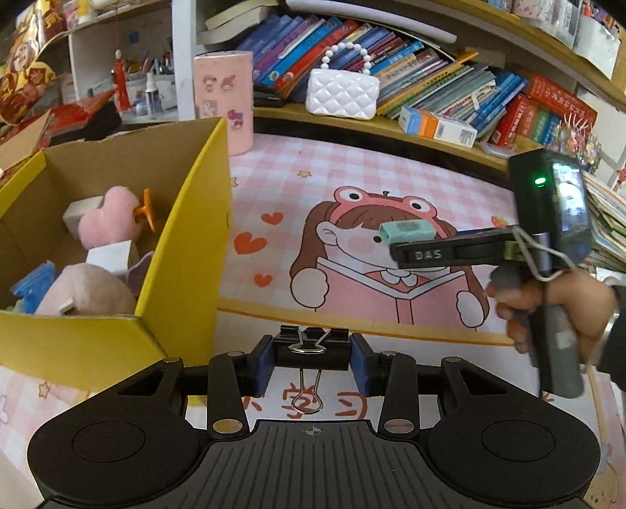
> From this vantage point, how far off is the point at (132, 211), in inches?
10 inches, roughly.
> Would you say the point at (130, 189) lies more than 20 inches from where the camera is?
No
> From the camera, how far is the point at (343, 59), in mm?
Approximately 436 millimetres.
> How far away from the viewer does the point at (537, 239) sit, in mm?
The point at (537, 239) sits about 141 millimetres away.
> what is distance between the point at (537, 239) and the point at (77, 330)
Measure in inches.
Around 10 inches, point to point.
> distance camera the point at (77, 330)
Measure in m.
0.09 metres, roughly.
